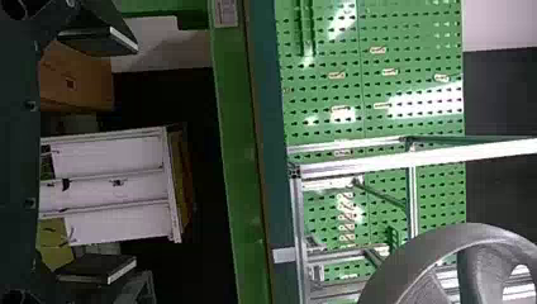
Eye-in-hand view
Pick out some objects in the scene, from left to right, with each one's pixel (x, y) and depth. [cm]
1. brown cardboard box: [70, 80]; 76.7 cm
2. white drawer cabinet: [113, 186]; 82.6 cm
3. brown cardboard box: [177, 136]; 93.7 cm
4. aluminum profile frame: [333, 174]; 38.9 cm
5. green pegboard: [350, 69]; 122.7 cm
6. green pegboard: [364, 269]; 131.0 cm
7. gray handwheel: [486, 255]; 31.9 cm

